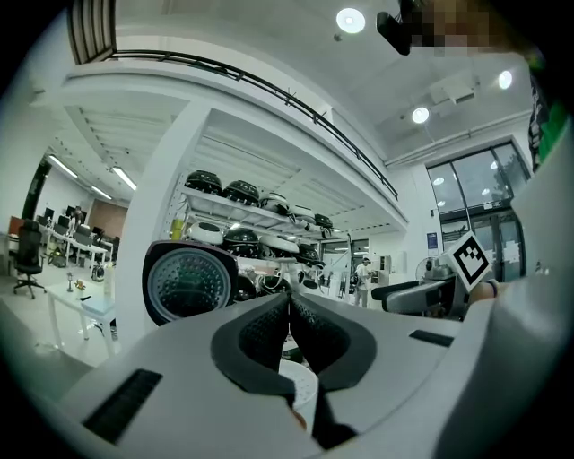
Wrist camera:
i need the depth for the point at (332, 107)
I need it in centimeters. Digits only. 273
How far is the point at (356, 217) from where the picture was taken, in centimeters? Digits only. 387
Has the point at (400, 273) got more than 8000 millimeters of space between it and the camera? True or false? False
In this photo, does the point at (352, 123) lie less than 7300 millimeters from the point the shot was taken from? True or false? True
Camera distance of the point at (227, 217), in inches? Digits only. 61
